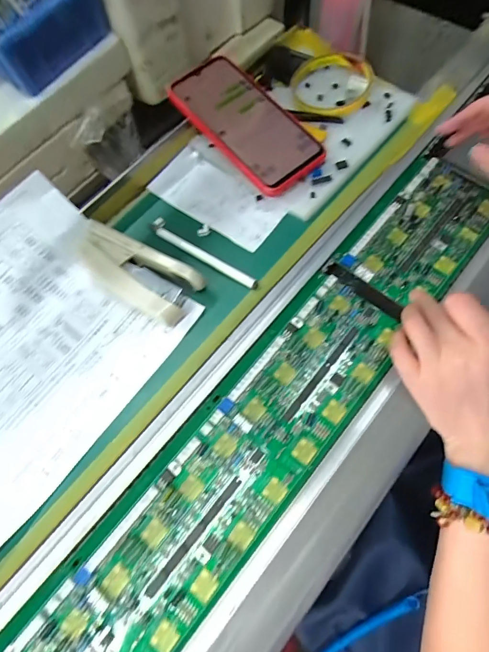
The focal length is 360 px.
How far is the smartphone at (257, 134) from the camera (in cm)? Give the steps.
Opposite edges: (191, 71), (302, 179)
Real size across the line of sight ≈ 15.3 cm
Size in the image = √((302 - 191)² + (179 - 71)²) = 155 px
Distance = focal length · real size / size in the image = 360 · 15.3 / 155 = 35.5 cm
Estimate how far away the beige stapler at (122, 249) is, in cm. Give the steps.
Opposite edges: (86, 226), (205, 286)
Real size across the line of sight ≈ 11.7 cm
Size in the image = √((205 - 86)² + (286 - 226)²) = 133 px
Distance = focal length · real size / size in the image = 360 · 11.7 / 133 = 31.7 cm
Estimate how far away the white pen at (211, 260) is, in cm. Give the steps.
Opposite edges: (153, 227), (257, 287)
Real size across the line of sight ≈ 11.0 cm
Size in the image = √((257 - 153)² + (287 - 227)²) = 120 px
Distance = focal length · real size / size in the image = 360 · 11.0 / 120 = 33.0 cm
